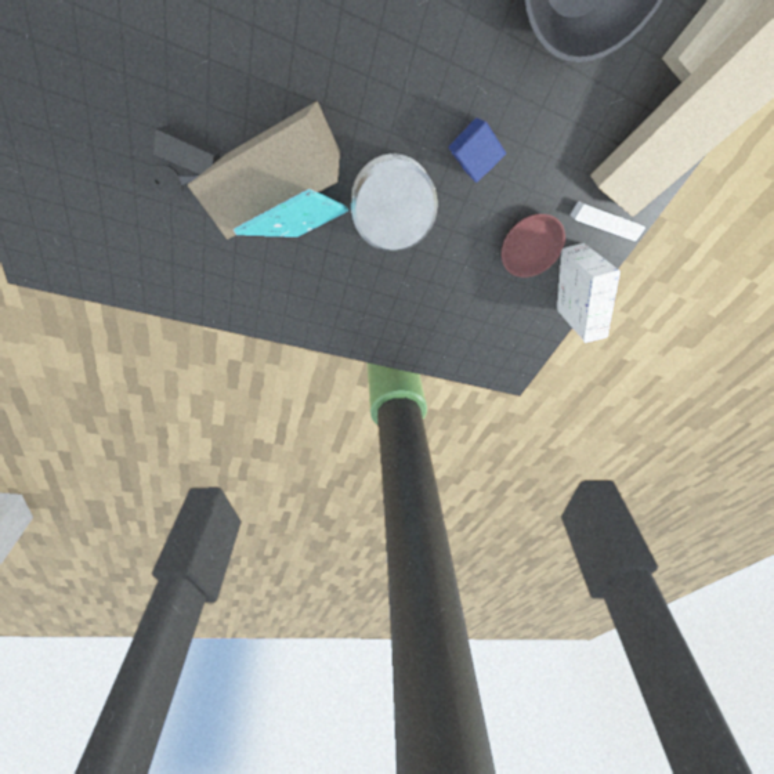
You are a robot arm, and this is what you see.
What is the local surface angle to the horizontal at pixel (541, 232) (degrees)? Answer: 0
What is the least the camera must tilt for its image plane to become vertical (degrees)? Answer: 48
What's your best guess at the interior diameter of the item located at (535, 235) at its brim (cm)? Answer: 6.8
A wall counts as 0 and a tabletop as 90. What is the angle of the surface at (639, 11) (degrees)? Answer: 24
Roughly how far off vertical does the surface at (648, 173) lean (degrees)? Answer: 77
